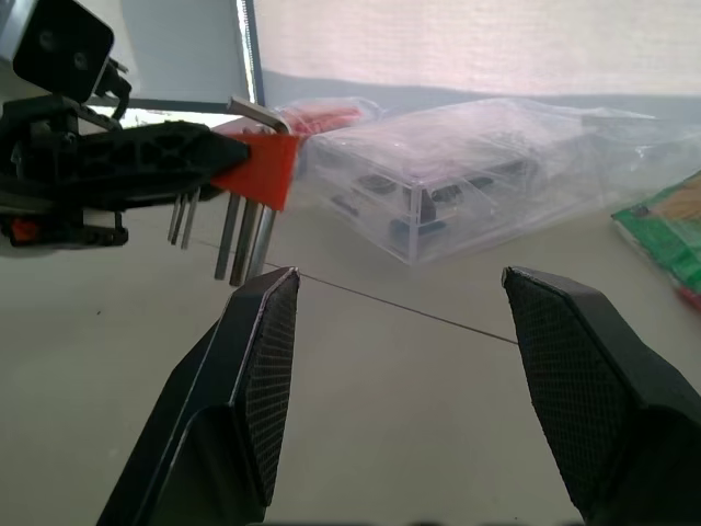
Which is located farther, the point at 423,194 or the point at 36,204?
the point at 423,194

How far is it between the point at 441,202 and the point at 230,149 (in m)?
0.305

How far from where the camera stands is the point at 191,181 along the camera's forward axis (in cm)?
17.2

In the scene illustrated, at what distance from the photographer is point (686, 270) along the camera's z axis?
0.372m

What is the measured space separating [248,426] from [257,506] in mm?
19

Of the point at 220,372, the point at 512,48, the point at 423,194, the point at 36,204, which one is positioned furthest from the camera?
the point at 512,48

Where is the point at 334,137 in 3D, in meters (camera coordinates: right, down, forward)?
(-0.012, -0.155, 0.535)

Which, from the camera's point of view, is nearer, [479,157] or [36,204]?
[36,204]

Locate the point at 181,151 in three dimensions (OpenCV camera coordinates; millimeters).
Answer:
(-63, -43, 165)

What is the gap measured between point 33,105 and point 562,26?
0.864m

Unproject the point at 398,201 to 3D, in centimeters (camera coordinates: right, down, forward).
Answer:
(5.6, -6.4, 45.0)

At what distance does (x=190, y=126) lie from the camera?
0.166 meters

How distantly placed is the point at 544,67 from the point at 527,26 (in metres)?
0.080

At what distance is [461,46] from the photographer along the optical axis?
85.5 cm

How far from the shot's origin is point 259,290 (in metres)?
0.079

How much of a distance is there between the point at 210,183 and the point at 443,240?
1.022 feet

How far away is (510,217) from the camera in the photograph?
47.6 cm

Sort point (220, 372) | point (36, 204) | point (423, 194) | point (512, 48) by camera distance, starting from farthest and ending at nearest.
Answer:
point (512, 48) > point (423, 194) > point (36, 204) > point (220, 372)

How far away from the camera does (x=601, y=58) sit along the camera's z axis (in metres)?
0.754

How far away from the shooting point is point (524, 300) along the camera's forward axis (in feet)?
0.306

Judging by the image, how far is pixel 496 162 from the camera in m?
0.460

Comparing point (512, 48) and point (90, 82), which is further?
point (512, 48)

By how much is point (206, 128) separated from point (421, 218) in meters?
0.295
